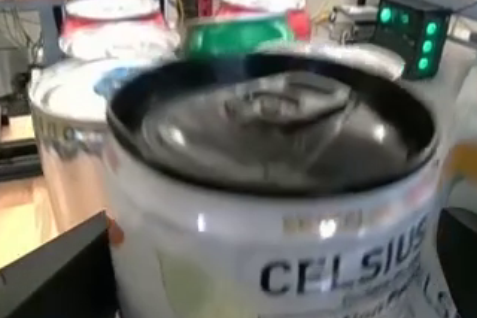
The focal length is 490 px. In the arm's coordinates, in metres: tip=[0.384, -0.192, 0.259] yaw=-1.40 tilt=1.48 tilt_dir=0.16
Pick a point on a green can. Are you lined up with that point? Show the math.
Green can: pixel (231, 35)
Going straight down, the gripper lands at: (280, 234)
Gap right in the picture ≈ -0.012 m
Gap up in the picture ≈ 0.149 m
Picture right, in the arm's axes = (cos(yaw), sin(yaw)) = (cos(-1.40), sin(-1.40)) = (0.170, -0.985)
Picture up, in the arm's axes = (-sin(yaw), cos(yaw)) = (0.985, 0.170)
Move = gap right × picture right + gap up × picture up = -0.012 × (0.170, -0.985) + 0.149 × (0.985, 0.170) = (0.145, 0.037) m
Target = tip + move = (0.384, -0.192) + (0.145, 0.037) = (0.529, -0.155) m
Length of the move = √(0.145² + 0.037²) = 0.150 m
Lined up (within 0.02 m)? 0.150 ≥ 0.02, so no
